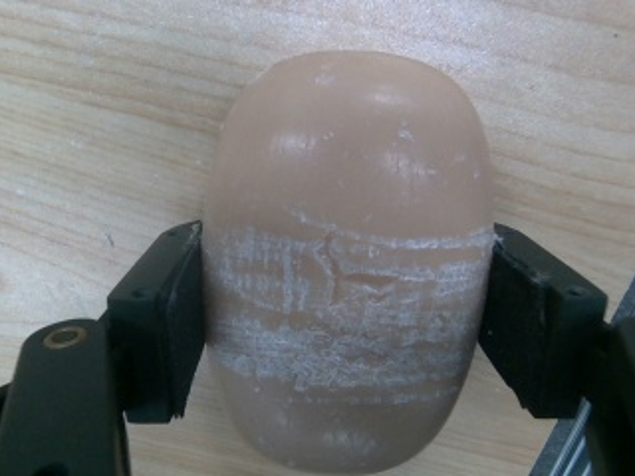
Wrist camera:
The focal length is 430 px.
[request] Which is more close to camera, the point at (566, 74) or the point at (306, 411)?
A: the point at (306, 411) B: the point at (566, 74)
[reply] A
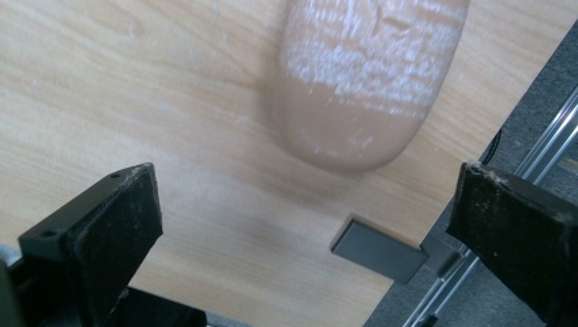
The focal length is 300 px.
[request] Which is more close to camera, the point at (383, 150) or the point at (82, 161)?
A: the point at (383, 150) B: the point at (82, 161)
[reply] A
